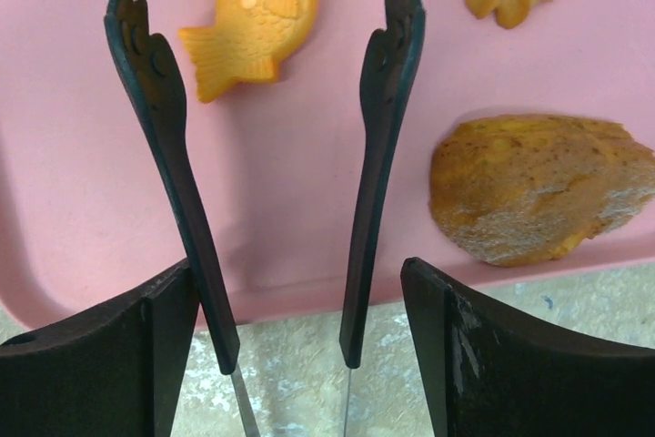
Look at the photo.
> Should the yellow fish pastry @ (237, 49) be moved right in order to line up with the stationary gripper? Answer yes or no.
Yes.
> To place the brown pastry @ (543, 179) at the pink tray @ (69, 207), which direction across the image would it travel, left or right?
Left.
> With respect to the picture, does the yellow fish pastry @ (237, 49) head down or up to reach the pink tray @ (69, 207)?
Down.
